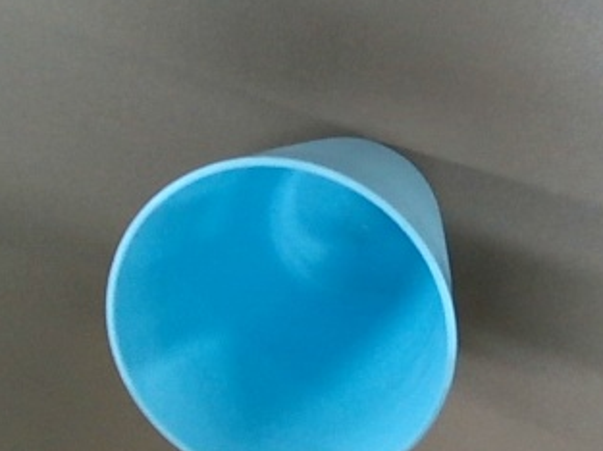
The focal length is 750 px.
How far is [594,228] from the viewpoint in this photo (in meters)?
0.214

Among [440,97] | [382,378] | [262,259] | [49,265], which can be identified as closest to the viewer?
[382,378]

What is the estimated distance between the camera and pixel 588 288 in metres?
0.220

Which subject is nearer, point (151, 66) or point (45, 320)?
point (151, 66)

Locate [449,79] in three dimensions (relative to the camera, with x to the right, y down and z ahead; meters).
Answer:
(0.043, -0.042, 0.214)

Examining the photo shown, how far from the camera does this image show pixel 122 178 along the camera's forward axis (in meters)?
0.251

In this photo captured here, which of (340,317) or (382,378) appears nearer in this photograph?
(382,378)

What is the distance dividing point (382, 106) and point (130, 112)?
8.0 cm

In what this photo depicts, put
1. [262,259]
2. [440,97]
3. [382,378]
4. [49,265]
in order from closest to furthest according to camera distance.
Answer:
[382,378], [440,97], [262,259], [49,265]

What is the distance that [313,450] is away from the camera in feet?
0.582

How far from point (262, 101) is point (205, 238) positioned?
0.048 m

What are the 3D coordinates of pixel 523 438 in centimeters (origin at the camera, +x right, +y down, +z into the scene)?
(7.3, 7.1, 24.0)

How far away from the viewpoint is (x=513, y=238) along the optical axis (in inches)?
8.73

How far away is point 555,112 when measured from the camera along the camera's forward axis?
208 mm

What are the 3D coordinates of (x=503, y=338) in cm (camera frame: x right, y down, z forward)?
(6.4, 3.6, 23.2)

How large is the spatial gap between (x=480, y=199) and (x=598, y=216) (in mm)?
36

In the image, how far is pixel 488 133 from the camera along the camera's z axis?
8.46 inches

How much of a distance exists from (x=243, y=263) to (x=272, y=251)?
0.015m

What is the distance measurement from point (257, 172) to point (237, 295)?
0.121ft

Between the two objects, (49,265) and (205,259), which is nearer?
(205,259)

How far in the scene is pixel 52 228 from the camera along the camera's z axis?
26.2 cm

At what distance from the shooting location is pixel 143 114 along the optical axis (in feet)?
0.795

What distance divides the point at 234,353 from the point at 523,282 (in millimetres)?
90
